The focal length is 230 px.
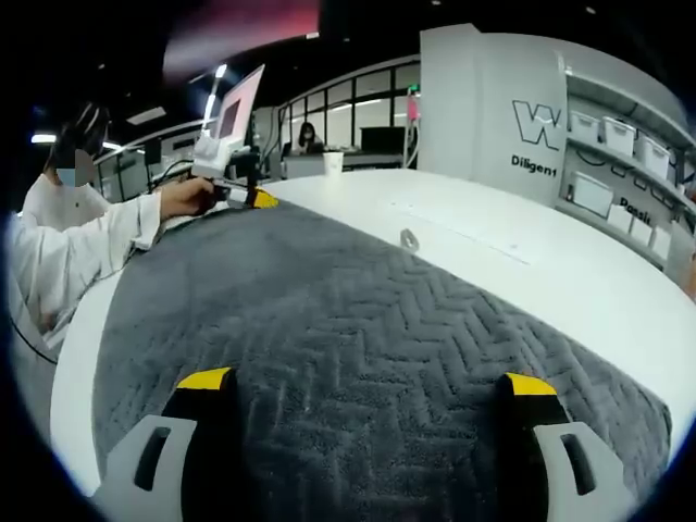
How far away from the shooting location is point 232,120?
50.5 centimetres

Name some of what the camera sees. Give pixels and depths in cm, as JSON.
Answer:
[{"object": "towel", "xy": [359, 327], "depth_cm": 14.7}, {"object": "small metal clip", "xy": [409, 240], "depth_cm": 26.5}]

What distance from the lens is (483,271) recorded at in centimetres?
21.3

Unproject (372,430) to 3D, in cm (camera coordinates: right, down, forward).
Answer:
(0.6, 7.4, 8.8)

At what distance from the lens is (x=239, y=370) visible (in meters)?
0.113

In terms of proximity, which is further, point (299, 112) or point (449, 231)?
point (299, 112)

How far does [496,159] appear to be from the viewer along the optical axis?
194.0 centimetres

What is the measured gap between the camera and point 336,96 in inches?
151.38

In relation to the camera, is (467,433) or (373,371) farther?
(373,371)

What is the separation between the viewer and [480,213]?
1.309ft

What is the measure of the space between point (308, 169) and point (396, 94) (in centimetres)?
219.3

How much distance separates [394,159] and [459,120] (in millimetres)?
942

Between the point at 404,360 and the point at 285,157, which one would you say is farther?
the point at 285,157

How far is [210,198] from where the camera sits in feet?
1.122

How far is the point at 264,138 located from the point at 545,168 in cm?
636.7

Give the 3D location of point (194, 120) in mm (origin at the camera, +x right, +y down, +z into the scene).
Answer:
(-4090, -3728, 3652)

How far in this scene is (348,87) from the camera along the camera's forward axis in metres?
3.537

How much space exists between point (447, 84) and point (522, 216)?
100.87 inches
